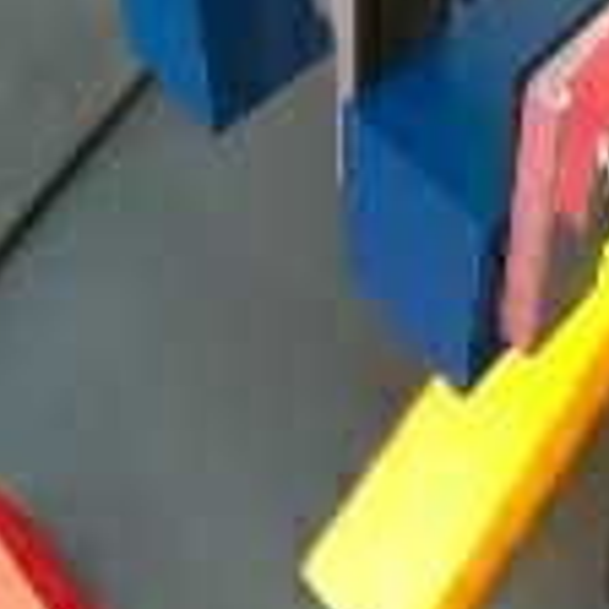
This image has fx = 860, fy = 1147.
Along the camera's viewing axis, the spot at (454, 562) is 10 inches out.
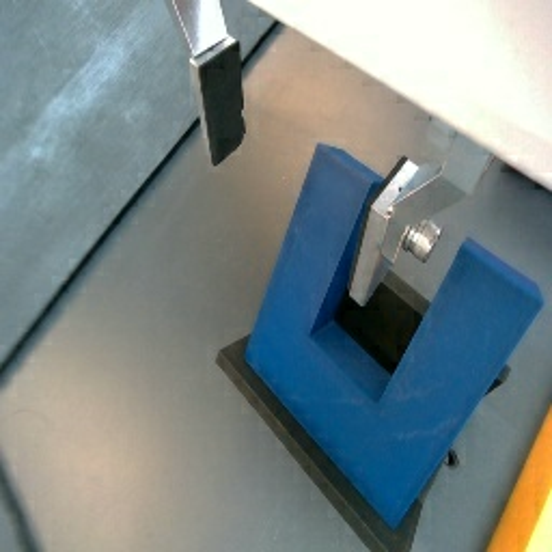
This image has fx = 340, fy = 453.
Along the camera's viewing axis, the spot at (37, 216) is 10 inches out.
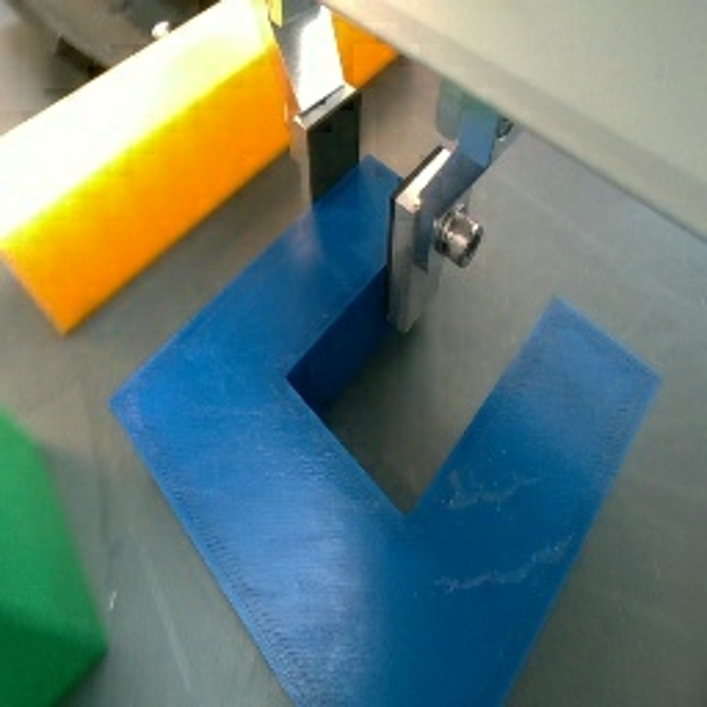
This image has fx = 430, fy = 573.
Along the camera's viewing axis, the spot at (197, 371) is 5 inches out.
